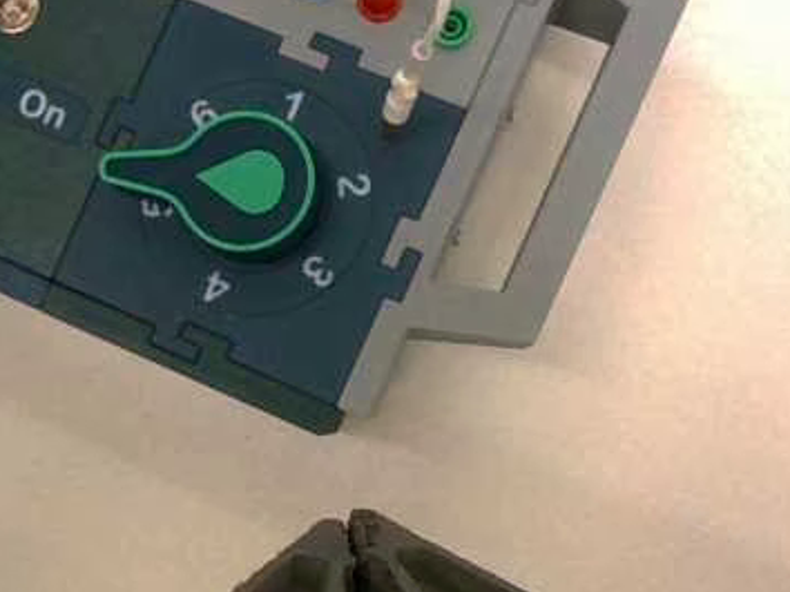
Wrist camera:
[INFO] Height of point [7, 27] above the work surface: 8.8 cm.
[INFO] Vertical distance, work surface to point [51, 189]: 8.7 cm.
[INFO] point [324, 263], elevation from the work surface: 8.7 cm.
